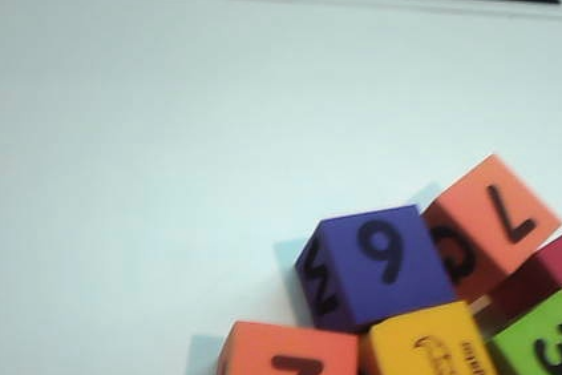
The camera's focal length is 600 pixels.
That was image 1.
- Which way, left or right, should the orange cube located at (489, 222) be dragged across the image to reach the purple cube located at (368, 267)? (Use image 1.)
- left
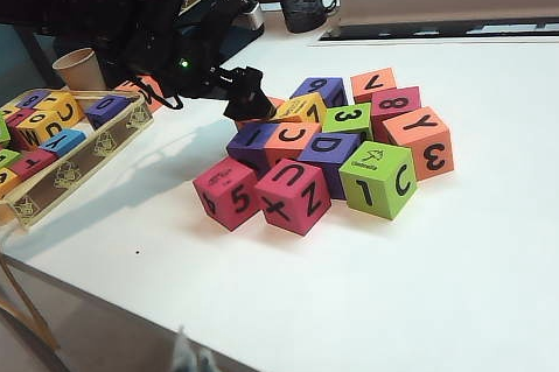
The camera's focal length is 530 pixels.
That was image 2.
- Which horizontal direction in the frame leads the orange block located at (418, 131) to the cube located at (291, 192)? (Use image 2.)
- left
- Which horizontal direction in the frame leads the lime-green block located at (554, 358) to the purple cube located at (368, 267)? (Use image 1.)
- left
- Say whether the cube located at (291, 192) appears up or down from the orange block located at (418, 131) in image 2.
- down
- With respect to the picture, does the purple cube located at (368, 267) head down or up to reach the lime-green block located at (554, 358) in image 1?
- down
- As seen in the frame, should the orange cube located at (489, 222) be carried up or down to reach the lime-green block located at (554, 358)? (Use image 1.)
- down
